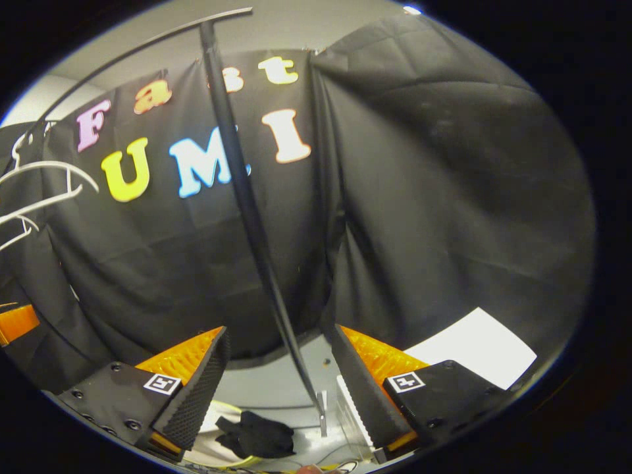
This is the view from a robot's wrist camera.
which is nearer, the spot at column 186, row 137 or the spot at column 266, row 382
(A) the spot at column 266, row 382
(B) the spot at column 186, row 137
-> (B) the spot at column 186, row 137
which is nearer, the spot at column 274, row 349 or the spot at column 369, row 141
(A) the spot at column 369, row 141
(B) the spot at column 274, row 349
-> (A) the spot at column 369, row 141
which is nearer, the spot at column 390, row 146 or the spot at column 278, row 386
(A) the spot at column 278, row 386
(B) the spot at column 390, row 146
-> (B) the spot at column 390, row 146
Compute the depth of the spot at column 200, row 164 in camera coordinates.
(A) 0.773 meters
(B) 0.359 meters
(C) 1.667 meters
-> (A) 0.773 meters
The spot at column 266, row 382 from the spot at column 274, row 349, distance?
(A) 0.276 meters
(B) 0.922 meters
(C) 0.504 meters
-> (A) 0.276 meters
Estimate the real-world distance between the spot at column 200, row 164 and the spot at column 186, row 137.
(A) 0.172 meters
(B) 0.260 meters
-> (A) 0.172 meters
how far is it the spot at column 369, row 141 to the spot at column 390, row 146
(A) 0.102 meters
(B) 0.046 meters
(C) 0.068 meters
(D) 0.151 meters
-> (A) 0.102 meters
